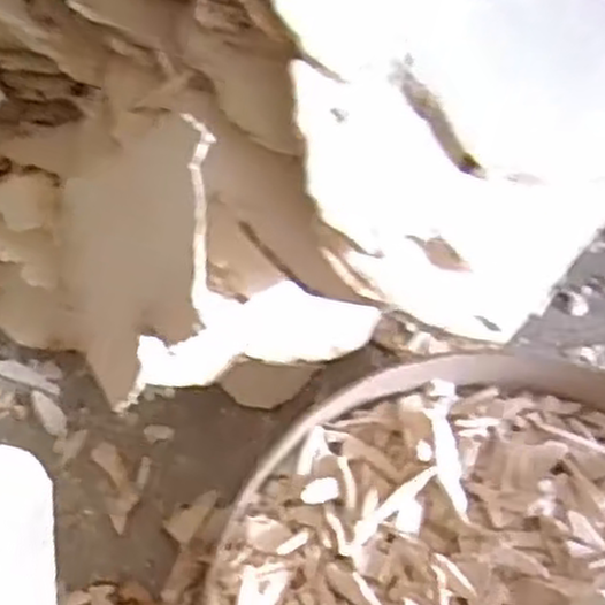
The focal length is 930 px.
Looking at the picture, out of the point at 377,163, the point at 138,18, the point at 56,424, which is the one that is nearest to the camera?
the point at 377,163

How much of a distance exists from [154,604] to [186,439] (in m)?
0.093

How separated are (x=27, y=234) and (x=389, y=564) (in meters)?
0.222

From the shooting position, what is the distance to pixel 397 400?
0.478 m

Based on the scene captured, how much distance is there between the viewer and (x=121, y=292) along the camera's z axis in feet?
1.266

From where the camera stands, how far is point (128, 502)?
0.440m

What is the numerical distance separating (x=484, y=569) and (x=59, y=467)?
20.8 cm

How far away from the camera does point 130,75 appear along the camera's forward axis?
16.28 inches

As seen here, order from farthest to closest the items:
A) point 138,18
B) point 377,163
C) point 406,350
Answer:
point 406,350 > point 138,18 > point 377,163

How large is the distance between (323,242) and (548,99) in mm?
120

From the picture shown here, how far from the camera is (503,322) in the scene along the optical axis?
36.8 centimetres

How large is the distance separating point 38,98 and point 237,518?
9.33 inches

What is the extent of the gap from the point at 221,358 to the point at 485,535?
5.91 inches

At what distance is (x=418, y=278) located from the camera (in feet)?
1.186

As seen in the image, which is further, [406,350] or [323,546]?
[406,350]

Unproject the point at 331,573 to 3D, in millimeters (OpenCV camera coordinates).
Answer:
(13, 124, 419)

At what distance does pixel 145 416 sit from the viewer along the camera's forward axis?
47.0 centimetres

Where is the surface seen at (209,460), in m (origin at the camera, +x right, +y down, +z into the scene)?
(-0.048, 0.081, 0.469)

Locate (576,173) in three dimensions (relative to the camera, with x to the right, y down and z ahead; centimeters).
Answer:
(11.2, -5.2, 39.1)

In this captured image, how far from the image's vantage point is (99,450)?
0.454 m

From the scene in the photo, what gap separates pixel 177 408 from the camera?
18.70 inches

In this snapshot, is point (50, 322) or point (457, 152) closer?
point (457, 152)

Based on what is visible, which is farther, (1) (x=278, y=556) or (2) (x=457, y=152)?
(1) (x=278, y=556)
